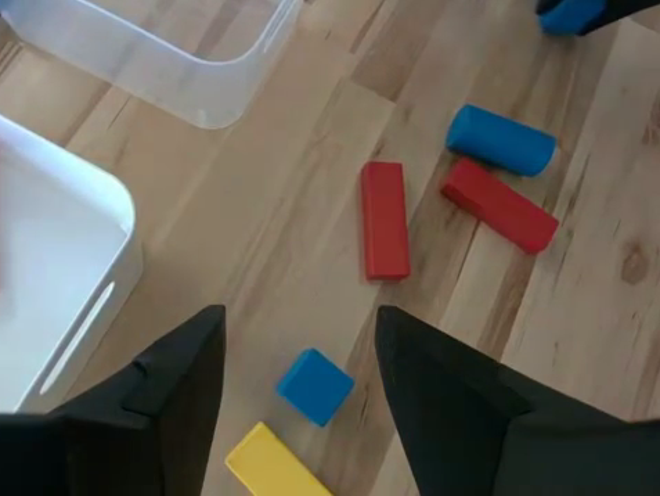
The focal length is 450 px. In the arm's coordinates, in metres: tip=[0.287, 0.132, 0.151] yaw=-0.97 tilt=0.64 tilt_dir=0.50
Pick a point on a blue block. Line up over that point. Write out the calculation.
Blue block: at (314, 385)
Going straight down, the gripper lands at: (264, 362)
Error right in the image: about 0.026 m
Error up in the image: about -0.014 m
Image right, in the arm's axes = (cos(yaw), sin(yaw)) = (cos(-0.97), sin(-0.97)) = (0.565, -0.825)
Image up, in the arm's axes = (-sin(yaw), cos(yaw)) = (0.825, 0.565)
Move = error right * image right + error up * image up = 0.026 * (0.565, -0.825) + (-0.014) * (0.825, 0.565) = (0.003, -0.029) m
Goal = tip + move = (0.287, 0.132) + (0.003, -0.029) = (0.290, 0.103) m
Length of the move = sqrt(0.003^2 + (-0.029)^2) = 0.029 m
Lined up to begin with (within 0.02 m)? 0.029 >= 0.02, so no
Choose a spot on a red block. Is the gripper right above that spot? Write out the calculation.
Red block: at (475, 189)
Going straight down, the gripper lands at: (264, 362)
Error right in the image: about 0.140 m
Error up in the image: about 0.111 m
Image right, in the arm's axes = (cos(yaw), sin(yaw)) = (cos(-0.97), sin(-0.97)) = (0.565, -0.825)
Image up, in the arm's axes = (-sin(yaw), cos(yaw)) = (0.825, 0.565)
Move = error right * image right + error up * image up = 0.140 * (0.565, -0.825) + 0.111 * (0.825, 0.565) = (0.171, -0.053) m
Goal = tip + move = (0.287, 0.132) + (0.171, -0.053) = (0.458, 0.079) m
Length of the move = sqrt(0.171^2 + (-0.053)^2) = 0.179 m
Lined up (within 0.02 m)? 0.179 >= 0.02, so no
